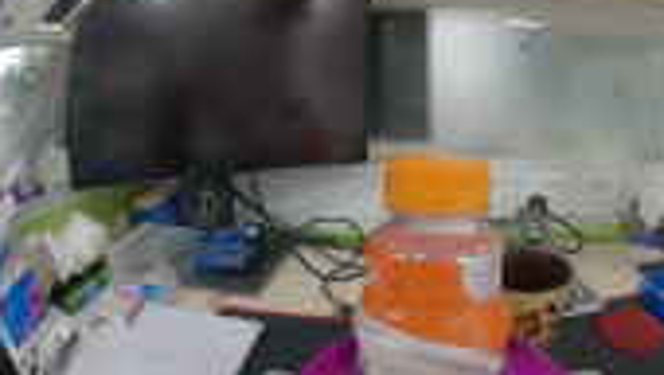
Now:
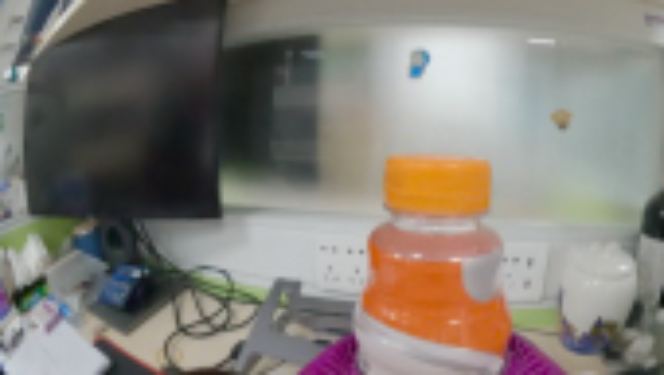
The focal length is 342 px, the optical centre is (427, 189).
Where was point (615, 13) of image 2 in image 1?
[648, 15]
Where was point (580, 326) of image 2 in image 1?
[651, 222]
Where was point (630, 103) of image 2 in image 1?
[658, 77]
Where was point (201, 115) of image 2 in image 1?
[351, 68]
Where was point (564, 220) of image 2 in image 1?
[621, 158]
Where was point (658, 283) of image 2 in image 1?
out of view
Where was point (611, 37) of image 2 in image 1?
[646, 31]
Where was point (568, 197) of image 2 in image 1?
[623, 141]
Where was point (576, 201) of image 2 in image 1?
[627, 144]
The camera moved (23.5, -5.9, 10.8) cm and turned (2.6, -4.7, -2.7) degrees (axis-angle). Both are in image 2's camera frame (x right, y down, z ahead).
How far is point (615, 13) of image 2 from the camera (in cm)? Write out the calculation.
Match in image 1: (648, 15)
Lens distortion: too large to triangulate
Depth by eye ≈ 36.6 cm
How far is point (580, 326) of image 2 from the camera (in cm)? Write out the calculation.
Match in image 1: (651, 222)
Lens distortion: too large to triangulate
Depth by eye ≈ 33.5 cm
